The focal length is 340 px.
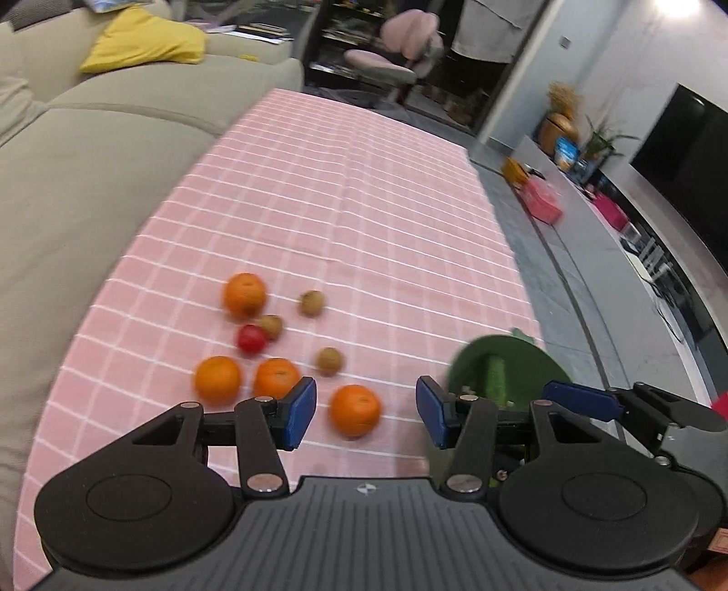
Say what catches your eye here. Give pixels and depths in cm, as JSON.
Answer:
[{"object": "beige sofa", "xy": [91, 160], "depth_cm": 39.2}, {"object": "green bowl", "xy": [523, 358], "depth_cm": 33.3}, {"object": "red fruit", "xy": [250, 338], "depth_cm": 29.5}, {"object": "pink checked tablecloth", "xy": [364, 190], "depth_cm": 56.3}, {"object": "green cucumber", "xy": [495, 380], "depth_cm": 30.5}, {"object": "low TV shelf", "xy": [636, 236], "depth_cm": 142.0}]

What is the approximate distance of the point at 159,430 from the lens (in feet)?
0.248

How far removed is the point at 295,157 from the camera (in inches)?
22.57

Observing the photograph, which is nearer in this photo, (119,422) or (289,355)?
(119,422)

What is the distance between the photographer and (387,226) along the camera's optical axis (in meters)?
0.519

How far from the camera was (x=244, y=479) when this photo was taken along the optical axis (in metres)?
0.061

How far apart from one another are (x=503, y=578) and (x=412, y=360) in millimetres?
335

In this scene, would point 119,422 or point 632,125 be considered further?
point 632,125

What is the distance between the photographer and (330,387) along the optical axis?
1.031ft

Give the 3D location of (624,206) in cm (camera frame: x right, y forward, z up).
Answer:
(159.2, 157.4, 59.6)

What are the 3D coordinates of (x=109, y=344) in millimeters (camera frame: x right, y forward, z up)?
(-245, 255, -40)

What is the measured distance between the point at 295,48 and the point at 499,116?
1.755 metres

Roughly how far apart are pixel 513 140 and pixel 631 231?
4.929ft

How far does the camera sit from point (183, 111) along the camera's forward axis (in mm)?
589

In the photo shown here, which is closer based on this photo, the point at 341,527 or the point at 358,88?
the point at 341,527

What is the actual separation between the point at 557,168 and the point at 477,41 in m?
1.619

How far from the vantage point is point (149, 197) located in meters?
0.414

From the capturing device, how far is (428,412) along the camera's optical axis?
119 mm
